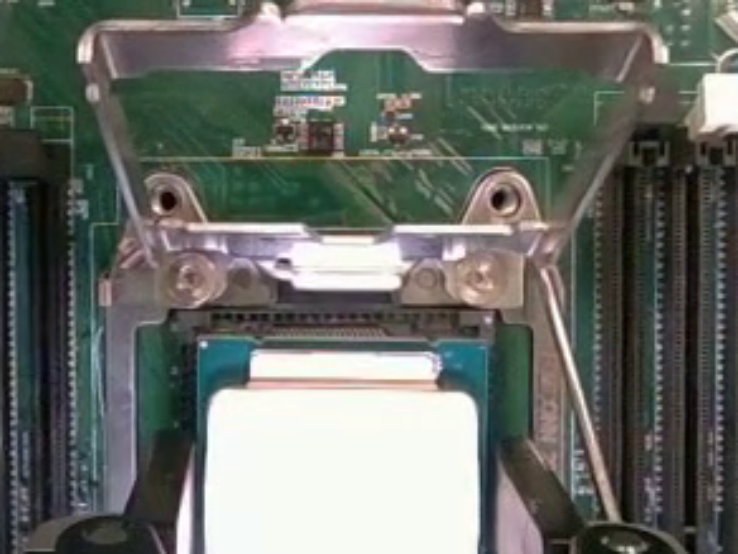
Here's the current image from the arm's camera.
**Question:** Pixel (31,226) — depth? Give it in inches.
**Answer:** 6.4

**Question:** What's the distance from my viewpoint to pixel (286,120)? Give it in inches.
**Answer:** 6.5

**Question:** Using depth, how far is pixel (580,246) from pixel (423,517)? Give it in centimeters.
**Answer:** 5.2

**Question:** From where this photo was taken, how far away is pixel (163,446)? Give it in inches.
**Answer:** 5.8

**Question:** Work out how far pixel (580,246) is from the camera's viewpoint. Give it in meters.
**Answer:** 0.171

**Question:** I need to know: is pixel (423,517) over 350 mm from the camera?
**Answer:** no

